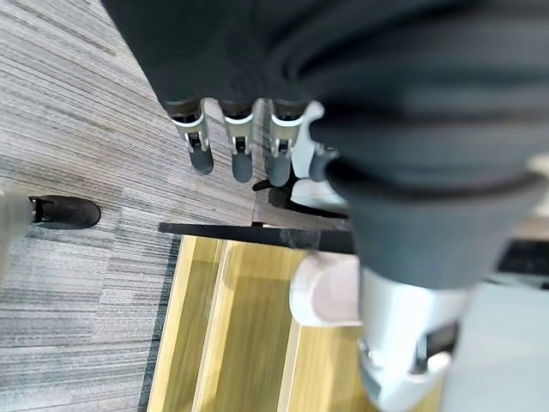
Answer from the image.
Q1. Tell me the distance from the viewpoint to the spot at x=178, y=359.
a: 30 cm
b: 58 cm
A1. b

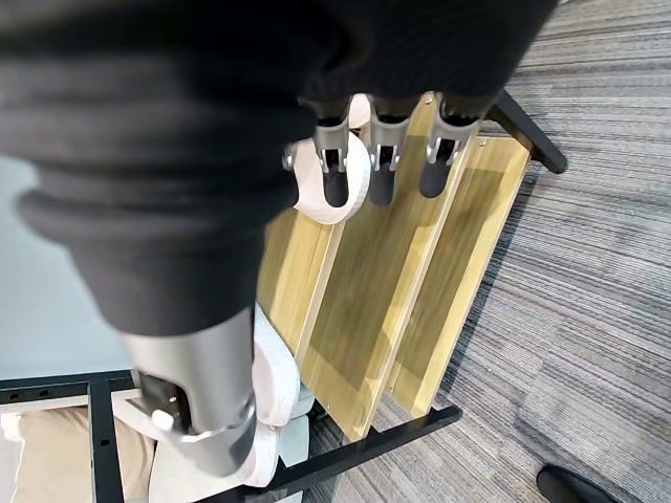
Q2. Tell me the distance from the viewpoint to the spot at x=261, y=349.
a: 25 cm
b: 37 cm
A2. b

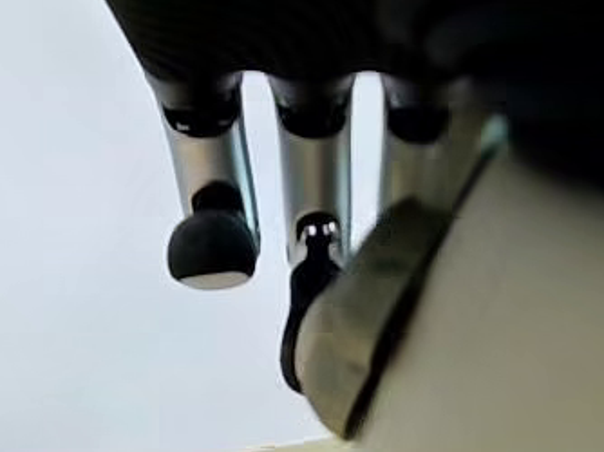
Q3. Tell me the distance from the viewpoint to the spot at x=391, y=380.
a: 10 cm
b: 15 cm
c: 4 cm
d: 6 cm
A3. d

